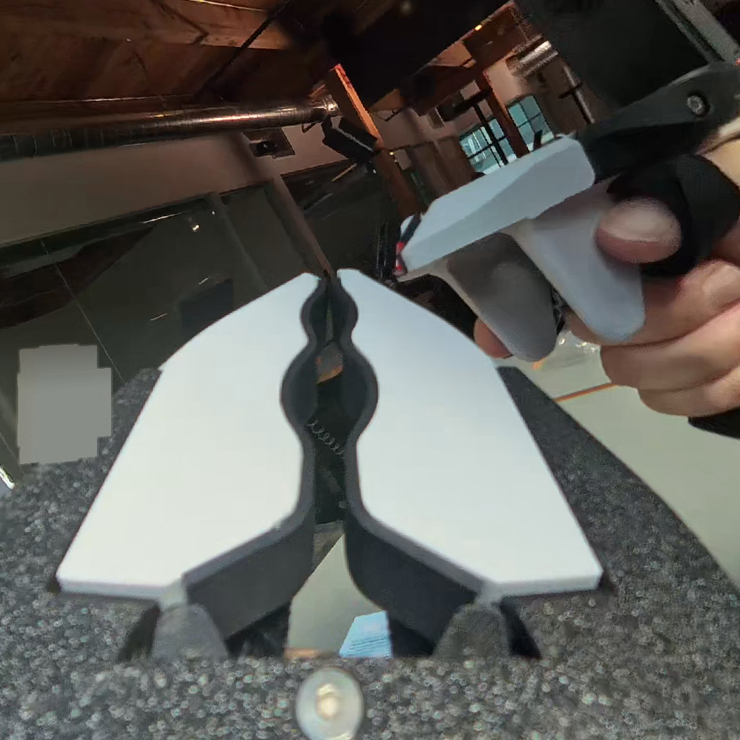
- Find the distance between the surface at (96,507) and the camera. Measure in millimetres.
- 72 millimetres
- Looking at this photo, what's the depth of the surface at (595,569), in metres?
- 0.069 metres
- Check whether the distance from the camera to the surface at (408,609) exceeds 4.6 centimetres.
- yes
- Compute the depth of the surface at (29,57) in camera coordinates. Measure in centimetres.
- 362.3 centimetres
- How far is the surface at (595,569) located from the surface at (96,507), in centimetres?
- 6.1 centimetres
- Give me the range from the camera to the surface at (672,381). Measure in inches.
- 7.8 inches
